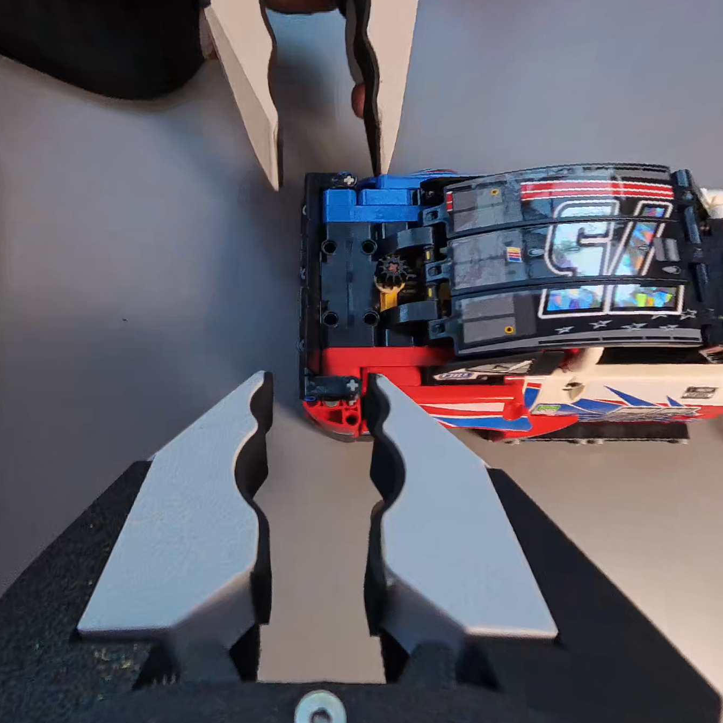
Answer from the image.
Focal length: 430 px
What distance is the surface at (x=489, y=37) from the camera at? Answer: Roughly 300 millimeters.
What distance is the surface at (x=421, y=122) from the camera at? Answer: Roughly 276 millimeters.
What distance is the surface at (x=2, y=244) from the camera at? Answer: Roughly 229 millimeters.
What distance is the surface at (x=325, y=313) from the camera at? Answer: Roughly 180 millimeters.
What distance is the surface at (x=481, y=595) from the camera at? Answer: Roughly 65 millimeters.
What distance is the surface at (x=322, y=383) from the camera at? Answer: Roughly 163 millimeters.
